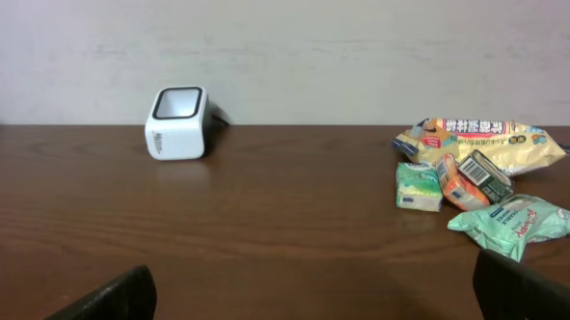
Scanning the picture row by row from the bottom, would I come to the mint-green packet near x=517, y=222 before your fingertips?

No.

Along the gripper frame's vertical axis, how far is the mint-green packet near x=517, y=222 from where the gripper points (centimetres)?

10.5cm down.

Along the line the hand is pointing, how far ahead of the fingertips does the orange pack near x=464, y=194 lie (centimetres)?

25.3cm.

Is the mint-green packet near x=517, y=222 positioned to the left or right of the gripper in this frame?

Right.

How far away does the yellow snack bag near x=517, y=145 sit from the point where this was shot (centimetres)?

40.6cm.

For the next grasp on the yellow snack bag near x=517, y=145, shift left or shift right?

Right.

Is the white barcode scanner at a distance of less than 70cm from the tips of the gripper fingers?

Yes.

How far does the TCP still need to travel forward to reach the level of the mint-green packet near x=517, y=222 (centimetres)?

19.5cm.

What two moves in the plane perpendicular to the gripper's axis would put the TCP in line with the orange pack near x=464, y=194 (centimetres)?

18.5cm right, 10.5cm down.

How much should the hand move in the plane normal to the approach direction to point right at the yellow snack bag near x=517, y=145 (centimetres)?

27.4cm right, 6.5cm down.

